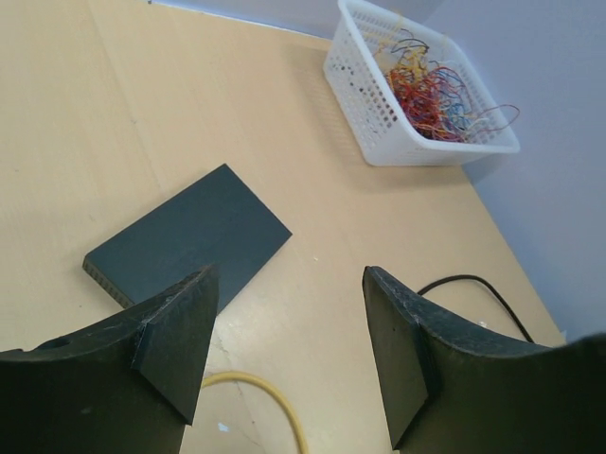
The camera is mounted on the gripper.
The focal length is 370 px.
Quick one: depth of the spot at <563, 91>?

Roughly 24.2 inches from the viewpoint.

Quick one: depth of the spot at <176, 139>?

Roughly 14.9 inches from the viewpoint.

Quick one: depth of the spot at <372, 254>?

Roughly 18.4 inches from the viewpoint.

